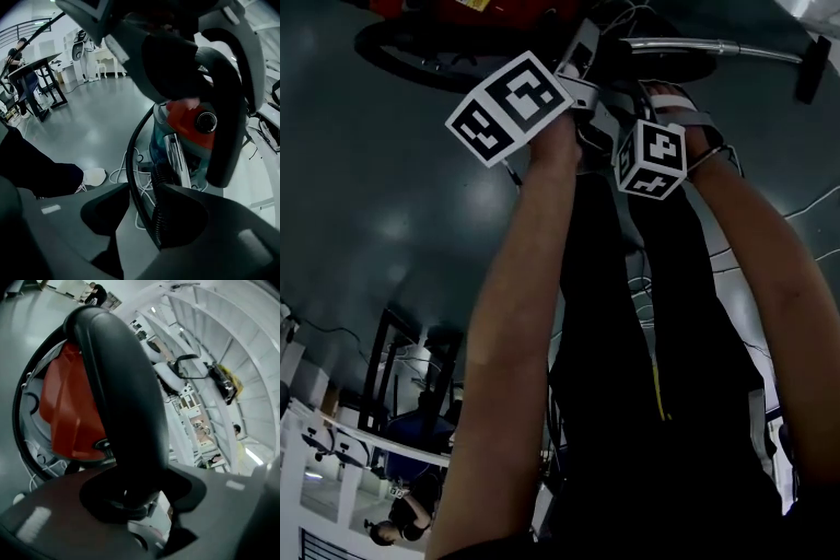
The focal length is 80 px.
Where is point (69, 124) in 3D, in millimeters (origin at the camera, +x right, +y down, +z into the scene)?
(-738, -166, 722)

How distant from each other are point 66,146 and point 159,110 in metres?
0.73

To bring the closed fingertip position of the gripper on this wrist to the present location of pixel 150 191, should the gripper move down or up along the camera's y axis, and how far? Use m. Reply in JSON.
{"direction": "down", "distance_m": 0.203}

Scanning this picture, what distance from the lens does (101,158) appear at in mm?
504

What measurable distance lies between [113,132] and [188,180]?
0.62 meters

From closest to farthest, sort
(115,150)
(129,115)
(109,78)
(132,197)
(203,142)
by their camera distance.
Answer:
(203,142), (132,197), (115,150), (129,115), (109,78)

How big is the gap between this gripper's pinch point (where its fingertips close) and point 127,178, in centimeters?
35.1

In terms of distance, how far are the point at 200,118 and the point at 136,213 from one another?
17.96 inches

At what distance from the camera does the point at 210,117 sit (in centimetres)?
12.9

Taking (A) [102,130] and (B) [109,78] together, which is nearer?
(A) [102,130]

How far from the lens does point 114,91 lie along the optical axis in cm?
127.6

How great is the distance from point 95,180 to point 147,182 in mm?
282

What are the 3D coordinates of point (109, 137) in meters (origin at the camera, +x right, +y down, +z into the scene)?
(-0.233, -0.019, 0.619)

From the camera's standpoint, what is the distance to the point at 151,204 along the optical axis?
0.33 meters

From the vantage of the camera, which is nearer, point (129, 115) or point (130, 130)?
point (130, 130)

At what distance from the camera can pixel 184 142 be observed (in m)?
0.17

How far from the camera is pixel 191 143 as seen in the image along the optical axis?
0.16 m

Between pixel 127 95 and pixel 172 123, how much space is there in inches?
48.18

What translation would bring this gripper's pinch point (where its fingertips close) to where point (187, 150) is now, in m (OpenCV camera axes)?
(0.114, -0.031, 0.073)

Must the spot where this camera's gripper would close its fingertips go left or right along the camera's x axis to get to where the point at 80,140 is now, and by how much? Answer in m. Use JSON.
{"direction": "left", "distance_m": 0.475}

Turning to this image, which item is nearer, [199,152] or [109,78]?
[199,152]

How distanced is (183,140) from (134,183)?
338mm

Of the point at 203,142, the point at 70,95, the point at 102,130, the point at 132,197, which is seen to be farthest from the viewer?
the point at 70,95

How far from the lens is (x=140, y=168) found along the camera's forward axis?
0.46 meters

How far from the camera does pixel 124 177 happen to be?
0.44 meters

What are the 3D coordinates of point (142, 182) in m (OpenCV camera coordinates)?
(0.012, 0.224, 0.409)

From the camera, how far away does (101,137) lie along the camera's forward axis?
618mm
